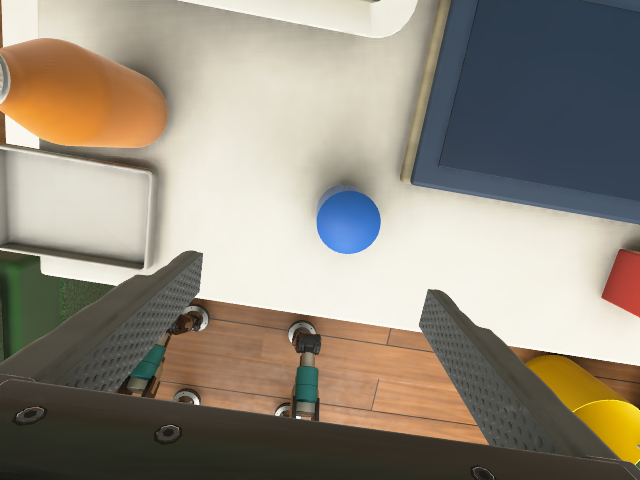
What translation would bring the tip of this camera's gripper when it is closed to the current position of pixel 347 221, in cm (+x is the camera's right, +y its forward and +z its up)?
(2.3, 5.3, 4.2)

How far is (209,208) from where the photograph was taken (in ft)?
1.043

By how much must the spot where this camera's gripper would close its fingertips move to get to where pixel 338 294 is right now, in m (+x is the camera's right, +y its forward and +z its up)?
(0.021, 0.132, -0.023)

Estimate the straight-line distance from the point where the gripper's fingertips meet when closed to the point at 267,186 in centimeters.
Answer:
13.8

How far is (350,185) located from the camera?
31.1 cm

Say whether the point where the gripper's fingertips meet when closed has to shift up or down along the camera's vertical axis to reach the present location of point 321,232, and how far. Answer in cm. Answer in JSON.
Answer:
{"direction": "up", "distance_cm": 3.4}

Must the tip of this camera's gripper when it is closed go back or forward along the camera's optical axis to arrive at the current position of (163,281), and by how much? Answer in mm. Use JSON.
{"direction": "back", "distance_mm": 53}

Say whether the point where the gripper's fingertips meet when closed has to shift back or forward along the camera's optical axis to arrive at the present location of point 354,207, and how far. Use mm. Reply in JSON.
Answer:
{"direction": "forward", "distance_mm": 50}

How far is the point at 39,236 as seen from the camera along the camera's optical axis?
0.319m

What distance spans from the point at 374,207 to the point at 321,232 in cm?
4.3

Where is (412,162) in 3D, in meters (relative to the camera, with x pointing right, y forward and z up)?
(0.076, 0.296, 0.064)

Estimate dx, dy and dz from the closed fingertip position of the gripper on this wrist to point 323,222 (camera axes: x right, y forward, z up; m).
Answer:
(0.006, 0.056, 0.042)

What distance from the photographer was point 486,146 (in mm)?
280

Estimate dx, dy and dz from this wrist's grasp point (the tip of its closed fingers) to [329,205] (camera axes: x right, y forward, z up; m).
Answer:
(0.010, 0.054, 0.054)

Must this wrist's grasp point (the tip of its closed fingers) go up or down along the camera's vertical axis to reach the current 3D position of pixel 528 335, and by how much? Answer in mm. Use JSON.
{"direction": "down", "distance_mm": 65}

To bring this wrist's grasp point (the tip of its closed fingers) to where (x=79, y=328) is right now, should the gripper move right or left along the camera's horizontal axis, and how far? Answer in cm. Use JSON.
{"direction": "left", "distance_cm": 7.0}

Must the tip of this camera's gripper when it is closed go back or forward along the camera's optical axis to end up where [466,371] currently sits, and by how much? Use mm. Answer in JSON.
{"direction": "back", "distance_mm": 58}

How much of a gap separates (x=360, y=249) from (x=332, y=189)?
2.34 inches

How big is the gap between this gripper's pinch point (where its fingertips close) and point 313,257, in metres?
0.124

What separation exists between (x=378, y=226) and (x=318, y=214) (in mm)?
46
